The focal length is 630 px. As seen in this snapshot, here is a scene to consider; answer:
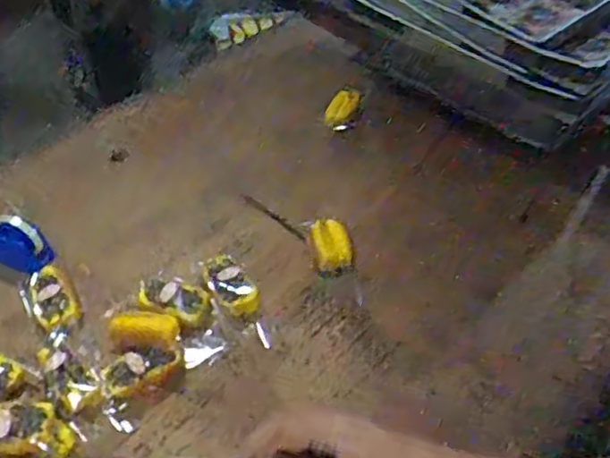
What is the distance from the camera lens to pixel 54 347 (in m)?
1.025

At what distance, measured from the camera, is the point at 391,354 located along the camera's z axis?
1061 mm

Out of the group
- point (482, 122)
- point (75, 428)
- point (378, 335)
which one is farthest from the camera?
point (482, 122)

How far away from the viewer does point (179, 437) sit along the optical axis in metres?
0.975

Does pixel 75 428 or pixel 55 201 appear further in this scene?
pixel 55 201

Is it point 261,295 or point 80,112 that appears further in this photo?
point 80,112

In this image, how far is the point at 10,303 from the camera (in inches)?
43.14

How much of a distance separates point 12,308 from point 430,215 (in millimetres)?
796

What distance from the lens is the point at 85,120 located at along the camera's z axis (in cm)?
124.2

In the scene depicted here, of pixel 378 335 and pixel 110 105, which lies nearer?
pixel 378 335

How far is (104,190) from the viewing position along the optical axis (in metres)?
1.304

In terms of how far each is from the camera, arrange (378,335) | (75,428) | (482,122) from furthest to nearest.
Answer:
(482,122)
(378,335)
(75,428)

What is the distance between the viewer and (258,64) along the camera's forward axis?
122.7 cm

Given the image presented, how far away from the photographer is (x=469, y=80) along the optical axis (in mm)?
1161

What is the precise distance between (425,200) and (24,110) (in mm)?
797

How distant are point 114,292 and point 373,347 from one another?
55.1 centimetres

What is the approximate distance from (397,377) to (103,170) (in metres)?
0.726

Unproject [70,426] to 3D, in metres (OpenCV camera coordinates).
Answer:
(-0.345, 0.290, 0.934)

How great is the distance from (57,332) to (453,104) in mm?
817

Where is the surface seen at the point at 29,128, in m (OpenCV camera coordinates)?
(-0.533, -0.195, 1.231)

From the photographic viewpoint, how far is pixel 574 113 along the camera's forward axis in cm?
114.9

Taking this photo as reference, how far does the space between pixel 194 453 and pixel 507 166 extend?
76.3 centimetres

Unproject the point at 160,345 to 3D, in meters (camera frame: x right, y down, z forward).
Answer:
(-0.232, 0.188, 1.021)
